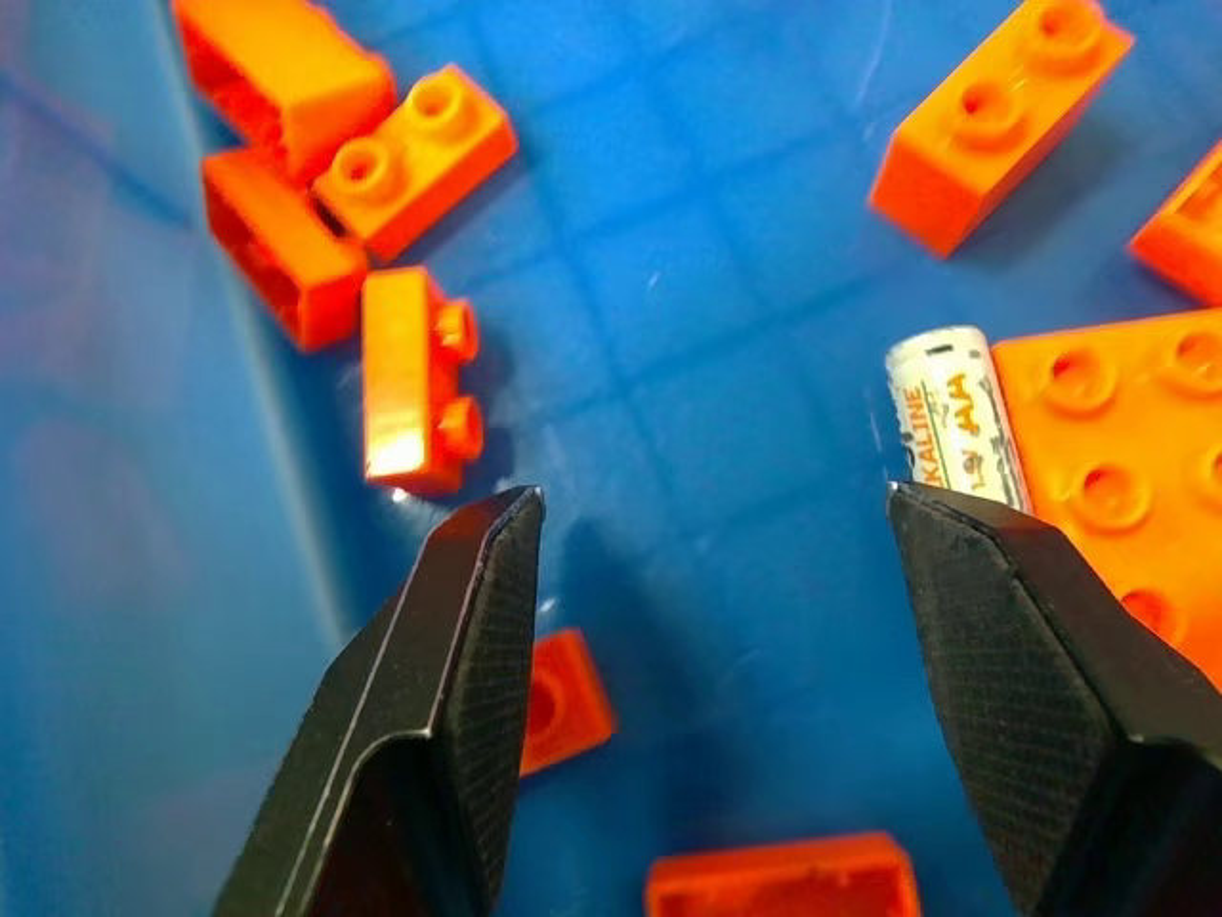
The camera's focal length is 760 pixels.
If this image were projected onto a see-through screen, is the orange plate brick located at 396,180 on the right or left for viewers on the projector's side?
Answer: Left
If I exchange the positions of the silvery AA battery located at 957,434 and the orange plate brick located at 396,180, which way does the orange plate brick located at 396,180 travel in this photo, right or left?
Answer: Right
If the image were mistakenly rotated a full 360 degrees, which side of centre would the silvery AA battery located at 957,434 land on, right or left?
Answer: Right
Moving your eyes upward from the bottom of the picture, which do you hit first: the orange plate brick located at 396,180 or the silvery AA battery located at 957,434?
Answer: The silvery AA battery
